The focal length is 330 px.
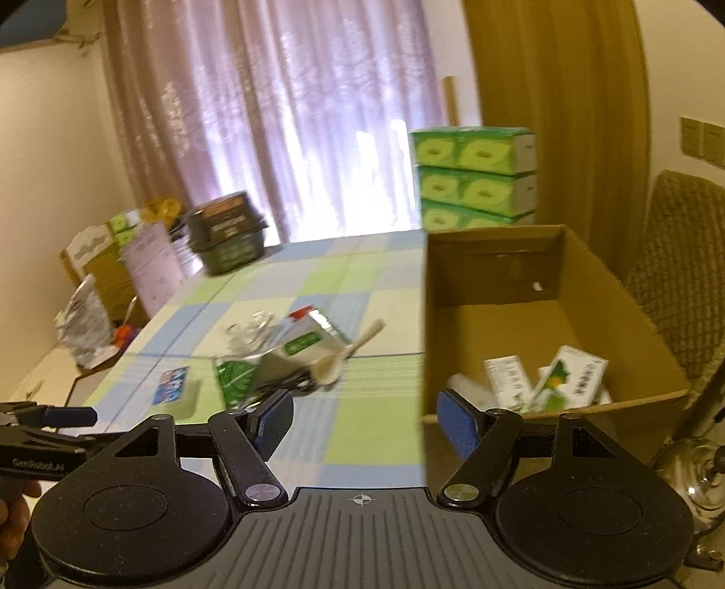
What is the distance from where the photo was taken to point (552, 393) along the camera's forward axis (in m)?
0.273

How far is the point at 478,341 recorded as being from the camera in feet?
1.445

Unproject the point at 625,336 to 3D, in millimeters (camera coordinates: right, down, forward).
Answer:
(260, 22, 259)

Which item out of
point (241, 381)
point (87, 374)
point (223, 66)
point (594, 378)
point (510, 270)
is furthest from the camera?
point (223, 66)

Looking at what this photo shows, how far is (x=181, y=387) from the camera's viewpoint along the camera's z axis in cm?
41.6

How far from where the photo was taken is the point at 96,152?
1436 millimetres

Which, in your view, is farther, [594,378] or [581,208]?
[581,208]

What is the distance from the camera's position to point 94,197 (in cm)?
148.7

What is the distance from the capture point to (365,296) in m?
0.590

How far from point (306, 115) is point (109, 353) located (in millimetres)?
1335

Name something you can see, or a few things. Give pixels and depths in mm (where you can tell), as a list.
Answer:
- white spoon (326, 370): 438 mm
- open cardboard box (585, 317): 369 mm
- quilted chair (680, 272)
- green foil pouch (238, 378): 417 mm
- blue packet (172, 385): 422 mm
- green-and-white carton (572, 380): 279 mm

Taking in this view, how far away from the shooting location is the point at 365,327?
1.697ft

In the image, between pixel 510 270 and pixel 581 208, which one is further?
pixel 581 208

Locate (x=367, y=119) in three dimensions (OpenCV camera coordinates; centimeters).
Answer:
(3.0, -89.7, 138.8)

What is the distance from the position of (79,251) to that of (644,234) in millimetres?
2110

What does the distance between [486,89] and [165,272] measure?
1448 millimetres

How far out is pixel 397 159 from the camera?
1480mm

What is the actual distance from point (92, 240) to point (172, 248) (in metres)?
0.449
